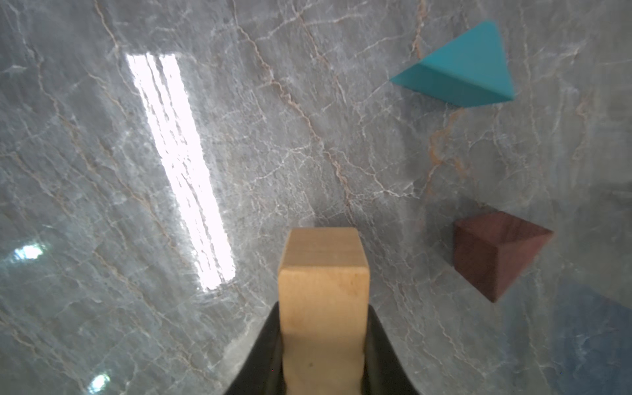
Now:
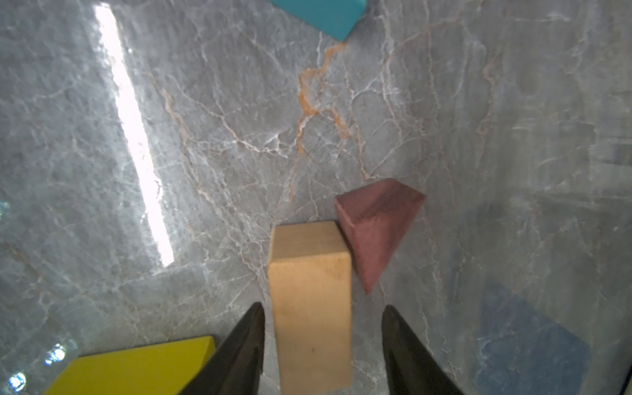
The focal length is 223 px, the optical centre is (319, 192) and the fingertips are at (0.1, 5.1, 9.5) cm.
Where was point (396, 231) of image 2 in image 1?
[529, 252]
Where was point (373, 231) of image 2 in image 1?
[511, 254]
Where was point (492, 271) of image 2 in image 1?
[589, 273]
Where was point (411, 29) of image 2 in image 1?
[516, 88]
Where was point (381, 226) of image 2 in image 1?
[517, 250]
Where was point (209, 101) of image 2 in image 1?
[365, 165]
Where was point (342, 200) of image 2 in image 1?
[467, 227]
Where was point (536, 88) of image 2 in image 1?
[624, 115]
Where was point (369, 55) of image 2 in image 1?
[483, 113]
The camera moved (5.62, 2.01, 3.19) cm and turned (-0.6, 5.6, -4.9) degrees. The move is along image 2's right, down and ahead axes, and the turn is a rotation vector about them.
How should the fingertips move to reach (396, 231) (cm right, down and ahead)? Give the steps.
Same point in image 1: (529, 252)
Lens distortion: small
Corrected for the turn = (529, 252) rotated by (0.6, -5.6, 4.9) degrees = (486, 260)
Shift in x = 486 − 396 = 90 px
Pixels from centre = 486 − 319 = 167 px
Depth = (focal length × move right − pixels from centre × move ahead) ÷ shift = (223 × 5.62 − 167 × 3.19) ÷ 90 = (1253.26 − 532.73) ÷ 90 = 720.53 ÷ 90 = 8.0 cm
Right of the camera = (x − centre x) × depth ÷ focal length = (396 − 319) × 8.0 ÷ 223 = 2.8 cm
Down from the camera = (y − centre y) × depth ÷ focal length = (231 − 192) × 8.0 ÷ 223 = 1.4 cm
Offset = (right, down, depth) − fingertips = (2.8, 1.4, 8.0) − (0.1, 5.1, 9.5) = (2.7, -3.7, -1.5) cm
Between the fingers? no
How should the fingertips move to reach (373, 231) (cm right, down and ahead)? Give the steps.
Same point in image 1: (511, 254)
Lens distortion: small
Corrected for the turn = (511, 254) rotated by (0.6, -5.6, 4.9) degrees = (470, 261)
Shift in x = 470 − 373 = 97 px
Pixels from centre = 470 − 319 = 151 px
Depth = (focal length × move right − pixels from centre × move ahead) ÷ shift = (223 × 5.62 − 151 × 3.19) ÷ 97 = (1253.26 − 481.69) ÷ 97 = 771.57 ÷ 97 = 8.0 cm
Right of the camera = (x − centre x) × depth ÷ focal length = (373 − 319) × 8.0 ÷ 223 = 1.9 cm
Down from the camera = (y − centre y) × depth ÷ focal length = (231 − 192) × 8.0 ÷ 223 = 1.4 cm
Offset = (right, down, depth) − fingertips = (1.9, 1.4, 8.0) − (0.1, 5.1, 9.5) = (1.8, -3.7, -1.5) cm
Between the fingers? no
